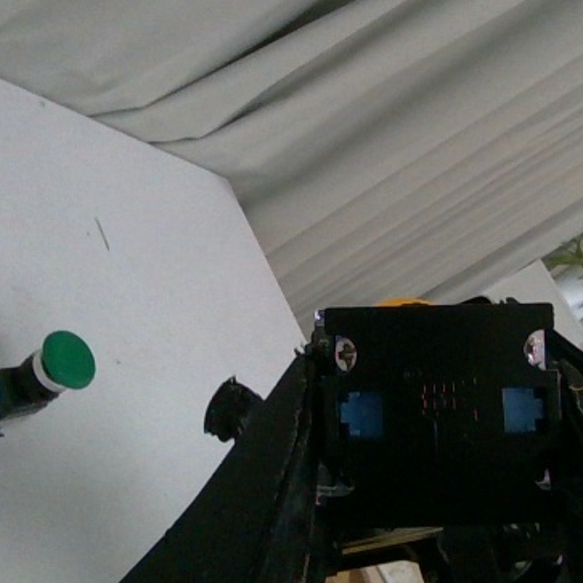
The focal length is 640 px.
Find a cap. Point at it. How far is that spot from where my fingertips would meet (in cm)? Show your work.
Where the fingertips would meet: at (423, 357), depth ≈ 10.2 cm
Cap: at (68, 362), depth ≈ 37.7 cm
Ahead = object depth - fingertip depth = 37.7 - 10.2 = 27.5 cm
Right of the fingertips ≈ -18.6 cm
Down from the fingertips ≈ 6.1 cm
Straight-line distance = √(ahead² + right² + down²) = √(27.5² + (-18.6)² + 6.1²) = 33.8 cm
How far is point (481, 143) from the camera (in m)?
1.056
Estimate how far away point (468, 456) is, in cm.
8.3
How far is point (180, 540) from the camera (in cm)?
6.3
